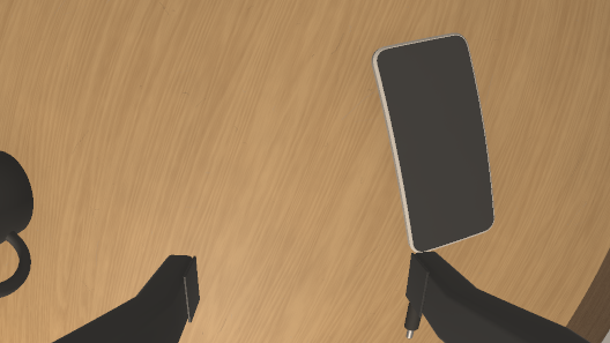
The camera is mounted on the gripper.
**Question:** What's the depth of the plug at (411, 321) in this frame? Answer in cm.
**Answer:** I'd estimate 25.9 cm.

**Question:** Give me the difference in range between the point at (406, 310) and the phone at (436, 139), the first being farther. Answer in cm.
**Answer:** by 3.6 cm

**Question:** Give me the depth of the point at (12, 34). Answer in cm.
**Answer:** Maybe 20.6 cm.

